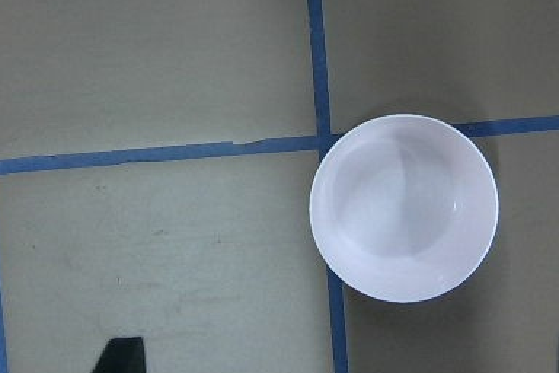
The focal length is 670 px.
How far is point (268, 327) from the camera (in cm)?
48.2
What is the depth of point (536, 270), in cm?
47.7
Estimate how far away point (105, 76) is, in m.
0.477
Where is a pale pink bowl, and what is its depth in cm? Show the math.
Pixel: (403, 207)
Opposite edges: (337, 141), (471, 275)
Size in pixels = sqrt((471 - 337)**2 + (275 - 141)**2) = 190 px
True size ~ 12.2 cm
Distance = focal length * true size / size in pixels = 670 * 12.2 / 190 = 43.0 cm
